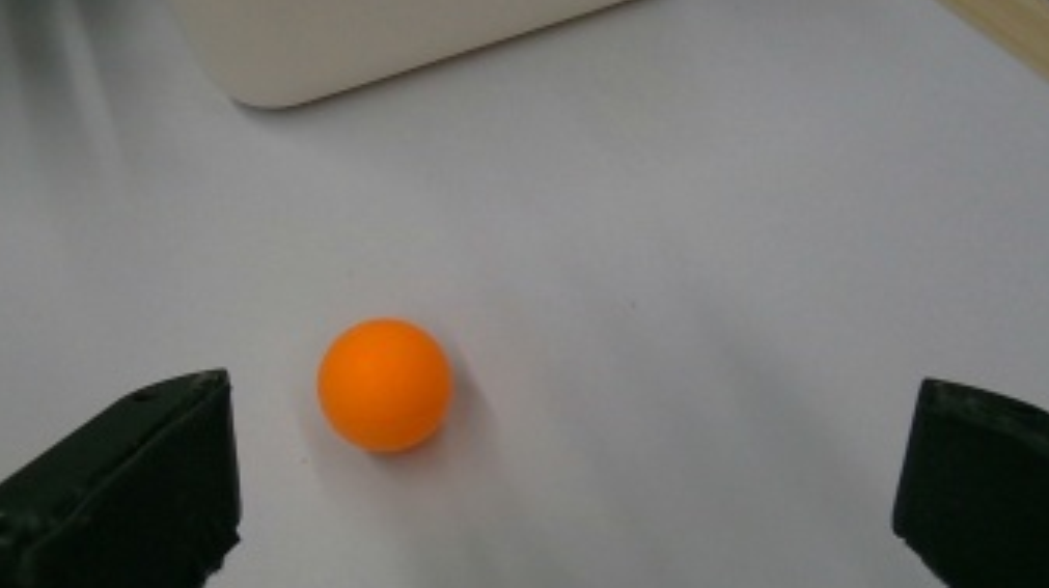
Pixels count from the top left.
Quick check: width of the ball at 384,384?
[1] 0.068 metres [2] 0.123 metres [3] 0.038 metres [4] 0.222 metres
3
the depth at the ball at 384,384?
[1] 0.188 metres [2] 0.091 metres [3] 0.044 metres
1
